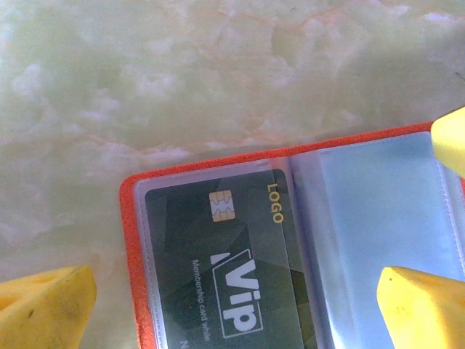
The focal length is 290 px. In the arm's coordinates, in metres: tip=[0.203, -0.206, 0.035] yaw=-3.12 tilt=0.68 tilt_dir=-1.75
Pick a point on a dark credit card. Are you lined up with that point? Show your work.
Dark credit card: pixel (231, 292)
Going straight down, the gripper lands at: (229, 256)
Gap right in the image ≈ 0.002 m
Gap up in the image ≈ -0.014 m
Image right, in the arm's axes = (cos(yaw), sin(yaw)) = (cos(-3.12), sin(-3.12)) = (-1.000, -0.022)
Image up, in the arm's axes = (-sin(yaw), cos(yaw)) = (0.022, -1.000)
Move = gap right × image right + gap up × image up = 0.002 × (-1.000, -0.022) + (-0.014) × (0.022, -1.000) = (-0.002, 0.014) m
New position = tip + move = (0.203, -0.206) + (-0.002, 0.014) = (0.201, -0.192) m
Distance to move = √((-0.002)² + 0.014²) = 0.014 m
Lined up (within 0.02 m)? 0.014 < 0.02, so yes
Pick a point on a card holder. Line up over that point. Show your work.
Card holder: pixel (381, 205)
Going straight down, the gripper lands at: (229, 256)
Gap right in the image ≈ 0.069 m
Gap up in the image ≈ 0.022 m
Image right, in the arm's axes = (cos(yaw), sin(yaw)) = (cos(-3.12), sin(-3.12)) = (-1.000, -0.022)
Image up, in the arm's axes = (-sin(yaw), cos(yaw)) = (0.022, -1.000)
Move = gap right × image right + gap up × image up = 0.069 × (-1.000, -0.022) + 0.022 × (0.022, -1.000) = (-0.069, -0.024) m
New position = tip + move = (0.203, -0.206) + (-0.069, -0.024) = (0.134, -0.230) m
Distance to move = √((-0.069)² + (-0.024)²) = 0.073 m
Lined up already (within 0.02 m)? 0.073 ≥ 0.02, so no
